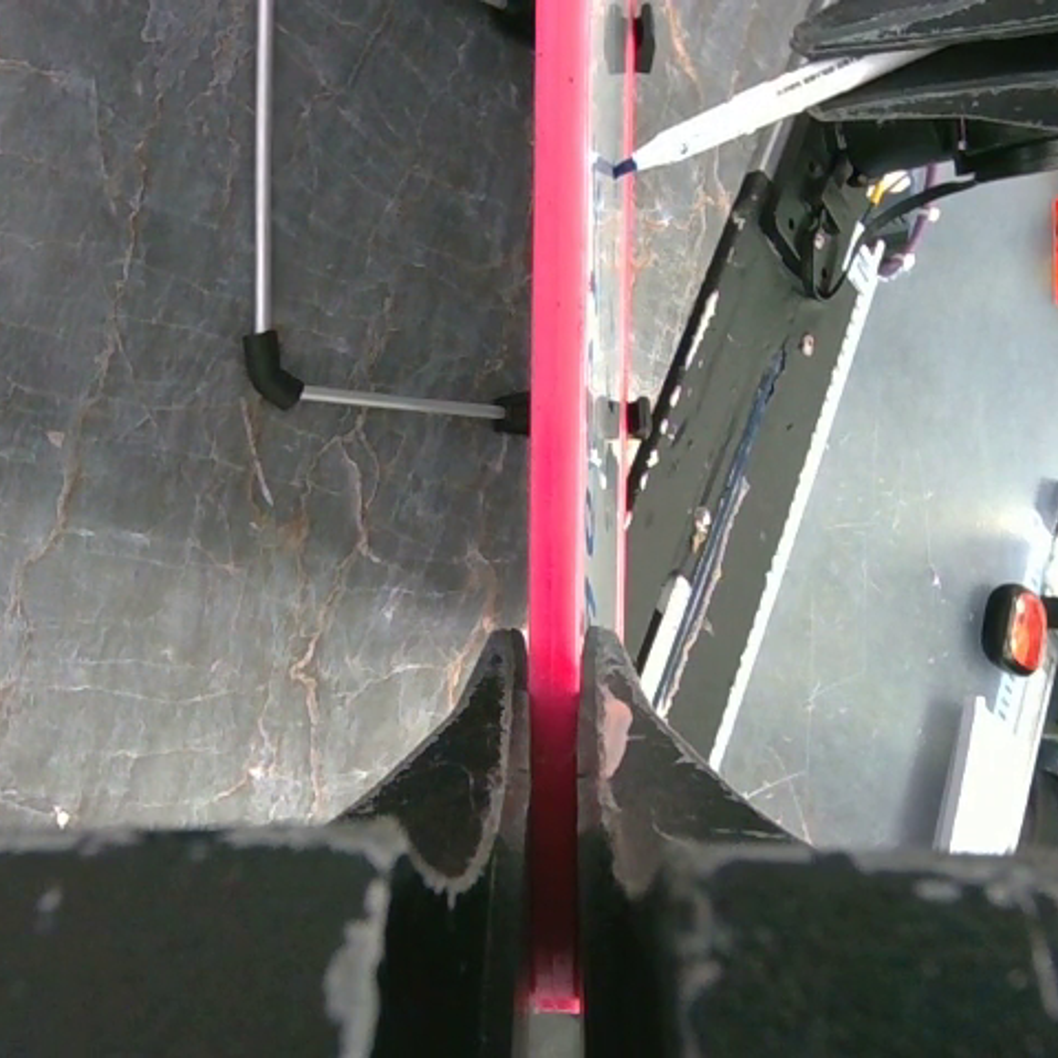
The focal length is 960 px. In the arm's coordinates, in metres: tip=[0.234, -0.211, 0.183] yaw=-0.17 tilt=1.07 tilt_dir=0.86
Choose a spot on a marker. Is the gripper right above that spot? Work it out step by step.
Marker: at (823, 78)
Spot straight below the gripper: (144, 584)
Error right in the picture ~ 0.110 m
Error up in the picture ~ 0.127 m
Picture right, in the arm's axes = (cos(yaw), sin(yaw)) = (cos(-0.17), sin(-0.17)) = (0.986, -0.169)
Picture up, in the arm's axes = (-sin(yaw), cos(yaw)) = (0.169, 0.986)
Move = error right * picture right + error up * picture up = 0.110 * (0.986, -0.169) + 0.127 * (0.169, 0.986) = (0.130, 0.107) m
New position = tip + move = (0.234, -0.211) + (0.130, 0.107) = (0.364, -0.104) m
Distance to move = sqrt(0.130**2 + 0.107**2) = 0.168 m
Lined up (within 0.02 m)? 0.168 >= 0.02, so no
